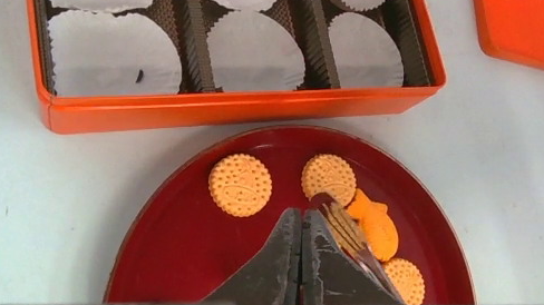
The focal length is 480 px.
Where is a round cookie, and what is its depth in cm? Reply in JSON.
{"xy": [238, 183], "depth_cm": 36.2}
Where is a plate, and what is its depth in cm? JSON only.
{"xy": [188, 244], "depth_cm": 34.3}
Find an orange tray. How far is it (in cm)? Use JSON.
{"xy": [536, 28], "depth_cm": 59.4}
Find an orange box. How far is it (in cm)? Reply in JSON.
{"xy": [99, 114], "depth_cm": 30.4}
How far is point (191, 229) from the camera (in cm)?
34.6
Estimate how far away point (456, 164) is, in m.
0.48
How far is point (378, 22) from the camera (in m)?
0.47
